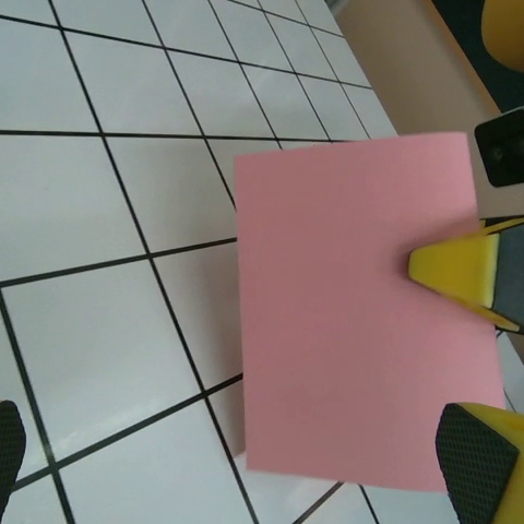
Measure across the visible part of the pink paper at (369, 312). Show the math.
True size ≈ 18.7 cm
Endpoints: (363, 142), (377, 484)
Apparent size = √((377 - 363)² + (484 - 142)²) = 342 px
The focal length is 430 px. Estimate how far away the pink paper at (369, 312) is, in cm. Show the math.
Depth = focal length × true size / apparent size = 430 × 18.7 / 342 = 23.5 cm
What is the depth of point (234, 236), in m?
0.356
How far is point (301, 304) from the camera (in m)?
0.245
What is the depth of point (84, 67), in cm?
33.6
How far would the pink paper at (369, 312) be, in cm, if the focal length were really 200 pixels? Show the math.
Depth = focal length × true size / apparent size = 200 × 18.7 / 342 = 10.9 cm
